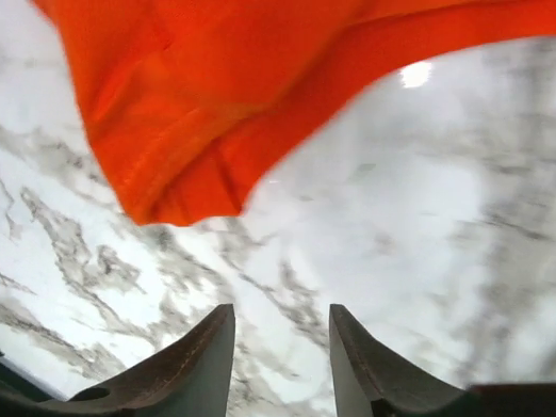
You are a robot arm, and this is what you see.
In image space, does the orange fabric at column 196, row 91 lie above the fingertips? Yes.
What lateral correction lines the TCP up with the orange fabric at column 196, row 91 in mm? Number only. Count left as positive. 27
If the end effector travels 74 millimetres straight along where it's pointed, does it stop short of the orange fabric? No.
